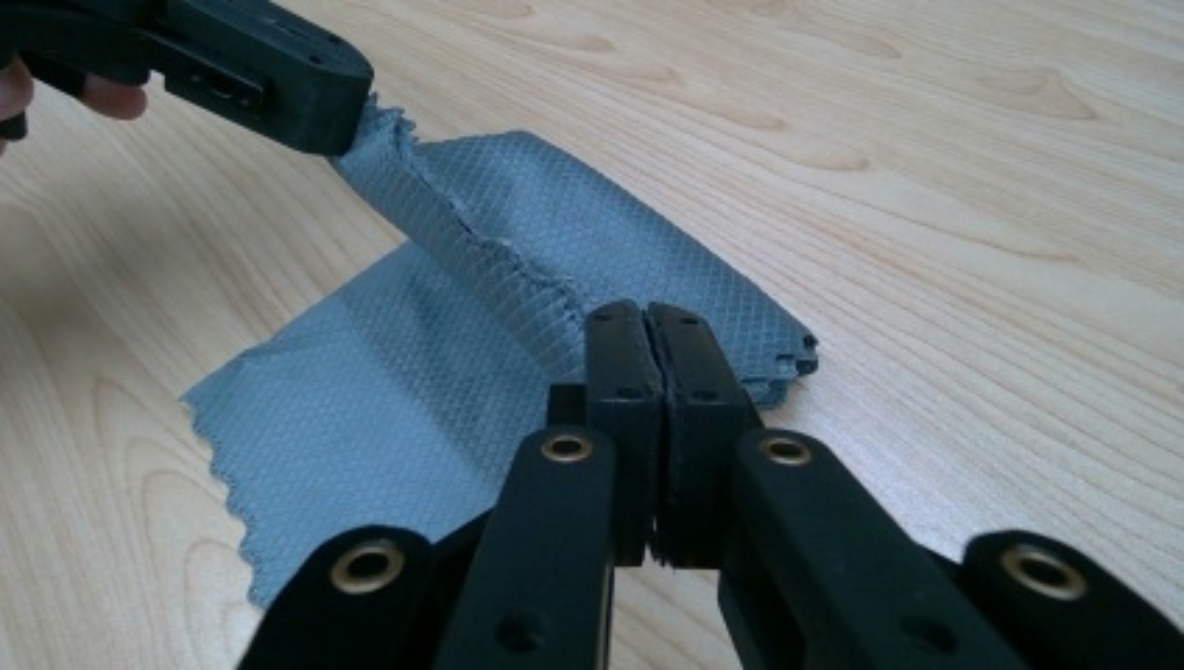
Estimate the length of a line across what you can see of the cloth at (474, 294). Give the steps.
Actual size ≈ 15.1 cm
Endpoints: (192, 407), (664, 218)
Size in pixels = √((664 − 192)² + (407 − 218)²) = 508 px
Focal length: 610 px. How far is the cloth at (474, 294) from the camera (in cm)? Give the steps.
Distance = focal length × actual size / size in pixels = 610 × 15.1 / 508 = 18.1 cm
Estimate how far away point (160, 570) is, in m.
0.160
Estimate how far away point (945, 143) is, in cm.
20.1
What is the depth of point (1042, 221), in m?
0.180
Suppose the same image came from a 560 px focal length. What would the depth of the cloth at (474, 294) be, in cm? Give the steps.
Distance = focal length × actual size / size in pixels = 560 × 15.1 / 508 = 16.6 cm
